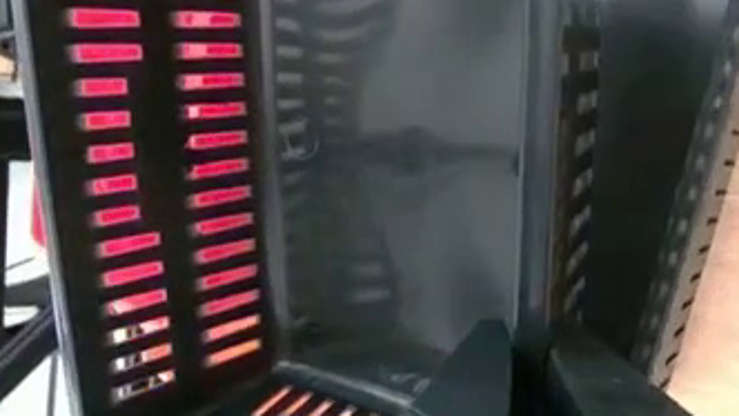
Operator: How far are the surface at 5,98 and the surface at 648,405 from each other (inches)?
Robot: It comes to 37.3 in.
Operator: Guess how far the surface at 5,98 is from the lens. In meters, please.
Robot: The depth is 0.890 m.
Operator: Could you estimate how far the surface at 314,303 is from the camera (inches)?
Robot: Its depth is about 8.5 in.
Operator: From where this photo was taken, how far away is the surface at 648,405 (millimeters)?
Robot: 72 mm from the camera.
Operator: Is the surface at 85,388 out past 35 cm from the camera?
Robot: no
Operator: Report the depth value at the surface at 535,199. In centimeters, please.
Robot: The depth is 9.2 cm.
